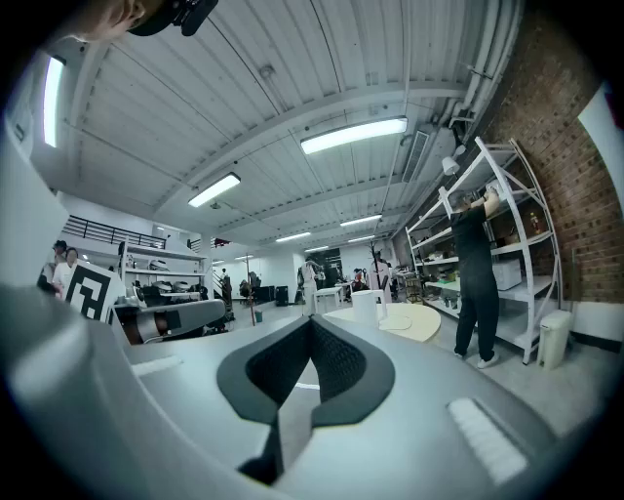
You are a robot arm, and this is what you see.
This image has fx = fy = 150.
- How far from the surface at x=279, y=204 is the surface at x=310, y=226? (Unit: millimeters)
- Around 1906 millimeters
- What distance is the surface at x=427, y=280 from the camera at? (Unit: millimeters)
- Around 2868 millimeters
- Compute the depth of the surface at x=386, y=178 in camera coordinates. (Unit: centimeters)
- Around 278.9 centimeters
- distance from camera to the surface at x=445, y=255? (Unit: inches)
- Around 80.5 inches
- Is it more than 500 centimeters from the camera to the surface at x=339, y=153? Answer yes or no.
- No
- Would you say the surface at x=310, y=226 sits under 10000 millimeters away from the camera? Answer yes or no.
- Yes
